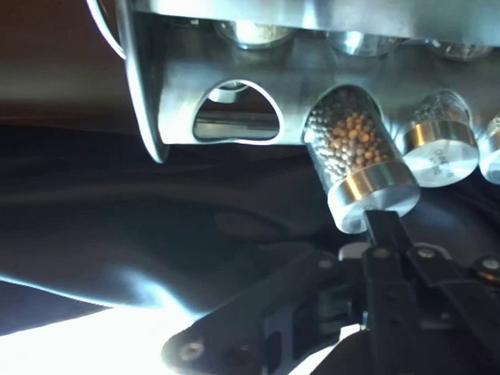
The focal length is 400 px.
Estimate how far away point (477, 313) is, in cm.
9.1
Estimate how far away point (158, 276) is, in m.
0.332
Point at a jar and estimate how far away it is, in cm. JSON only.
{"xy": [367, 178], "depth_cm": 16.8}
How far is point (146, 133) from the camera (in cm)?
17.2
